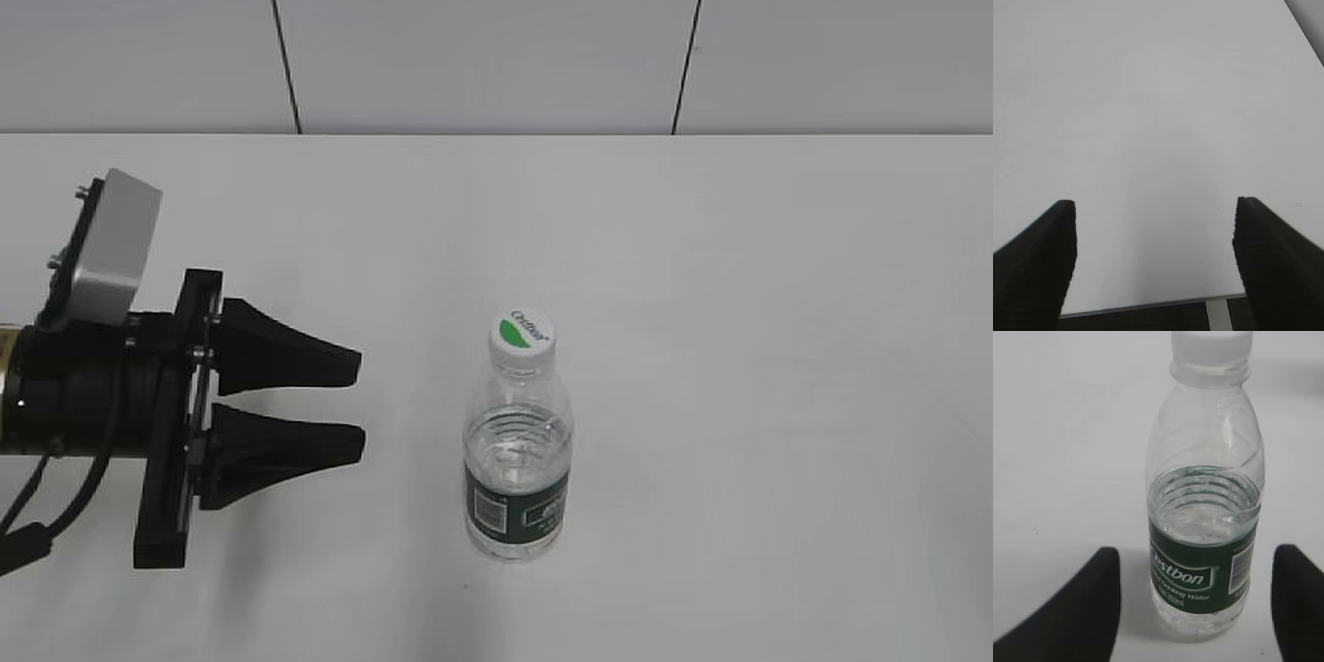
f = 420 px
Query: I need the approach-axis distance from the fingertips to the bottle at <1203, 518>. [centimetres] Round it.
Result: About 7cm.
